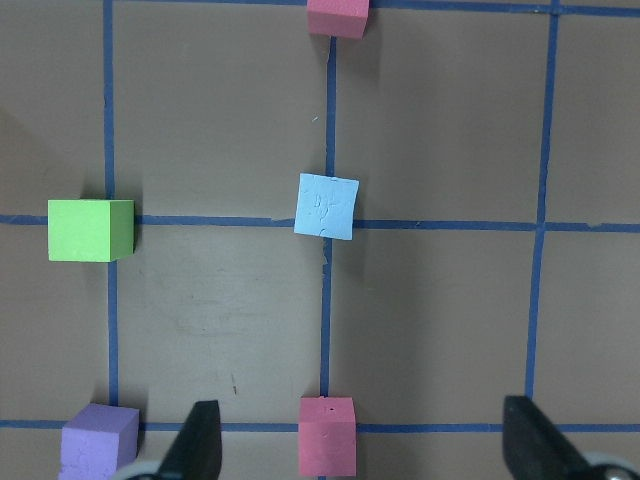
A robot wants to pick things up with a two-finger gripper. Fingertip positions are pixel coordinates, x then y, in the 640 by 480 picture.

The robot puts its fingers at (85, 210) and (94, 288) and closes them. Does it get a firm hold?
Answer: No

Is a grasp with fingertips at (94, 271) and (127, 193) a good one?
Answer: Yes

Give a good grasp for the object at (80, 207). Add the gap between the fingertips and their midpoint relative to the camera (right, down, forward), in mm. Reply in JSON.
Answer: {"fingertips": [[93, 264], [95, 195]], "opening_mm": 72, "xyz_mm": [-238, -12, 483]}

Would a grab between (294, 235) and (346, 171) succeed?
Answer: Yes

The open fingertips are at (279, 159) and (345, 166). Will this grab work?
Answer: No

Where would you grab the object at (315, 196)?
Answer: [[288, 202], [361, 210]]

